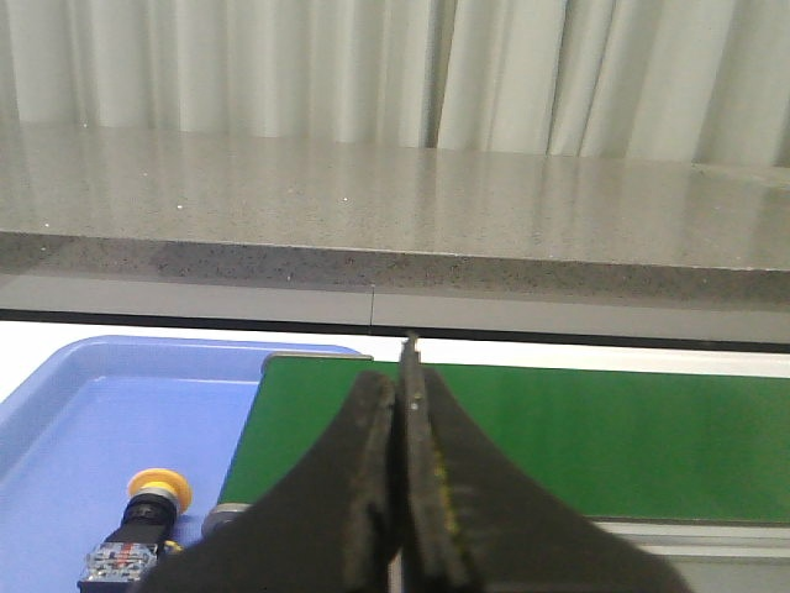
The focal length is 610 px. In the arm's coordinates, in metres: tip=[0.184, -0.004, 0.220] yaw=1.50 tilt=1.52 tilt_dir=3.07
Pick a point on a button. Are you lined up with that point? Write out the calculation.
Button: at (143, 510)
Spot straight below the gripper: below the image
Gap right in the image ≈ -0.121 m
Gap up in the image ≈ 0.166 m
Image right, in the arm's axes = (cos(yaw), sin(yaw)) = (cos(1.50), sin(1.50)) = (0.071, 0.997)
Image up, in the arm's axes = (-sin(yaw), cos(yaw)) = (-0.997, 0.071)
Move = gap right × image right + gap up × image up = -0.121 × (0.071, 0.997) + 0.166 × (-0.997, 0.071) = (-0.174, -0.109) m
Target = tip + move = (0.184, -0.004) + (-0.174, -0.109) = (0.010, -0.113) m
Length of the move = √((-0.174)² + (-0.109)²) = 0.205 m
Lined up (within 0.02 m)? 0.205 ≥ 0.02, so no
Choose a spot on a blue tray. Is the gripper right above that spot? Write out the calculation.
Blue tray: at (87, 431)
Spot straight below the gripper: below the image
Gap right in the image ≈ -0.203 m
Gap up in the image ≈ 0.272 m
Image right, in the arm's axes = (cos(yaw), sin(yaw)) = (cos(1.50), sin(1.50)) = (0.071, 0.997)
Image up, in the arm's axes = (-sin(yaw), cos(yaw)) = (-0.997, 0.071)
Move = gap right × image right + gap up × image up = -0.203 × (0.071, 0.997) + 0.272 × (-0.997, 0.071) = (-0.286, -0.183) m
Target = tip + move = (0.184, -0.004) + (-0.286, -0.183) = (-0.102, -0.187) m
Length of the move = √((-0.286)² + (-0.183)²) = 0.340 m
Lined up (within 0.02 m)? 0.340 ≥ 0.02, so no
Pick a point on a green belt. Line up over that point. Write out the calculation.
Green belt: at (593, 431)
Spot straight below the gripper: below the image
Gap right in the image ≈ 0.137 m
Gap up in the image ≈ 0.212 m
Image right, in the arm's axes = (cos(yaw), sin(yaw)) = (cos(1.50), sin(1.50)) = (0.071, 0.997)
Image up, in the arm's axes = (-sin(yaw), cos(yaw)) = (-0.997, 0.071)
Move = gap right × image right + gap up × image up = 0.137 × (0.071, 0.997) + 0.212 × (-0.997, 0.071) = (-0.202, 0.152) m
Target = tip + move = (0.184, -0.004) + (-0.202, 0.152) = (-0.018, 0.148) m
Length of the move = √((-0.202)² + 0.152²) = 0.253 m
Lined up to begin with (within 0.02 m)? 0.253 ≥ 0.02, so no
